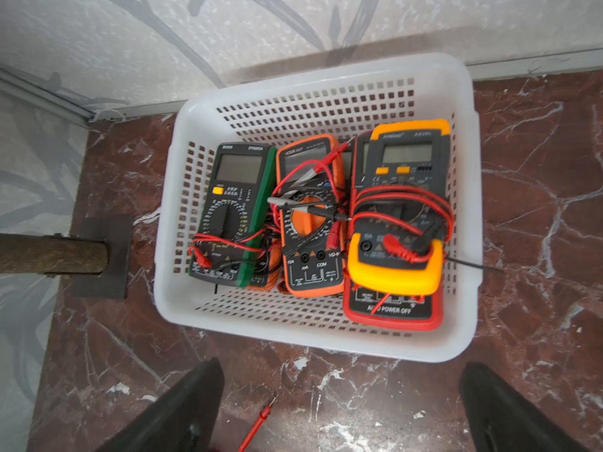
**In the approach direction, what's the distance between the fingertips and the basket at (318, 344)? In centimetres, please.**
10.6 cm forward.

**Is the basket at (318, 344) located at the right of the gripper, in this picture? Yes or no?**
no

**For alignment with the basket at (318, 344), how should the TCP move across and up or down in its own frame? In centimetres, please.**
2.0 cm left / 11.0 cm down.

